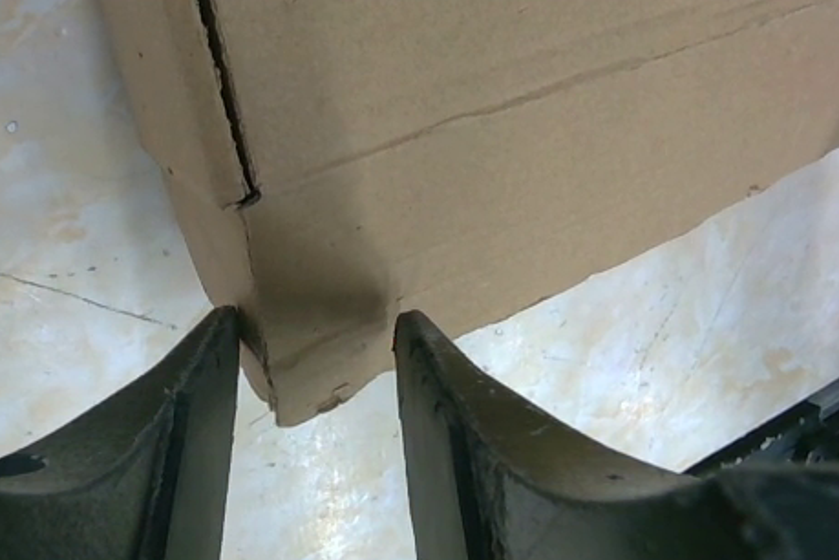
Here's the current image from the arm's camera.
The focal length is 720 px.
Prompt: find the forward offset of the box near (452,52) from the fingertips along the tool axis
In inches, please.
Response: 1.1

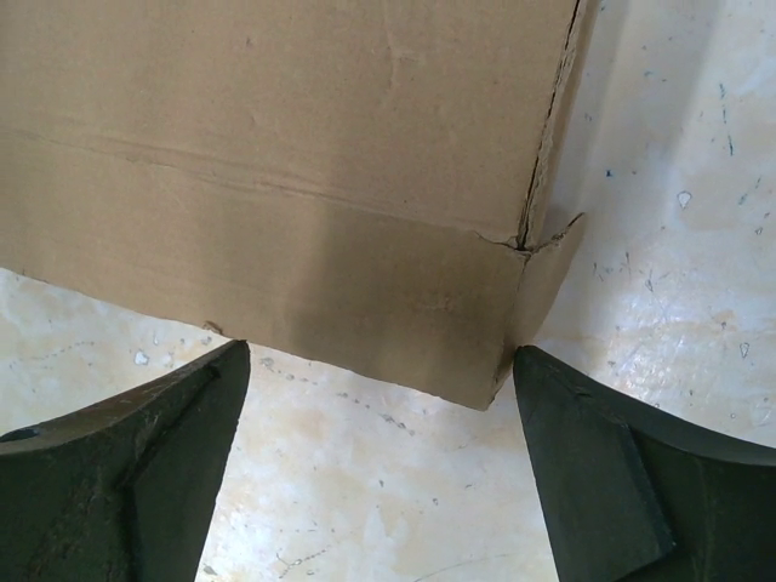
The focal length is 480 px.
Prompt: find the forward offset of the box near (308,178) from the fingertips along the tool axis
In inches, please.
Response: 1.5

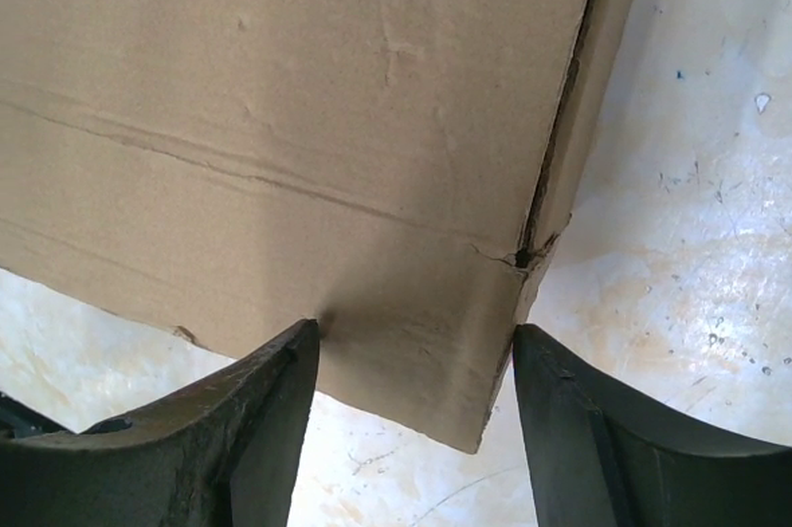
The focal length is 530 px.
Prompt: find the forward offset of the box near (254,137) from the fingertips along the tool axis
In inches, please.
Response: 1.5

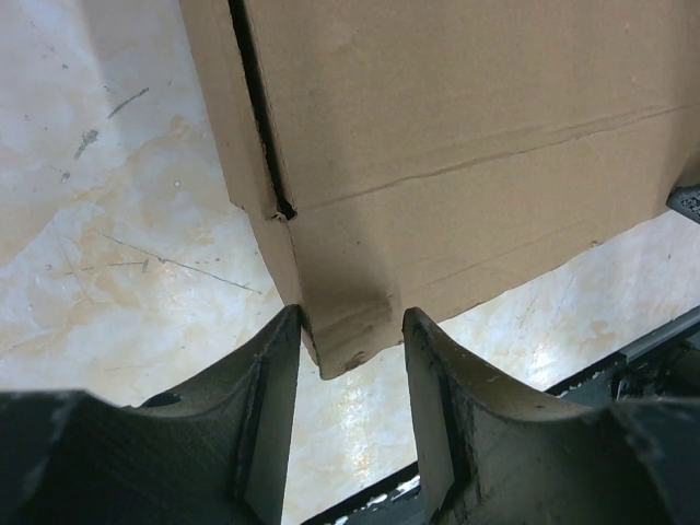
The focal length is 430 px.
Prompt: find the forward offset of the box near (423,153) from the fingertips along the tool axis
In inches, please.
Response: 1.2

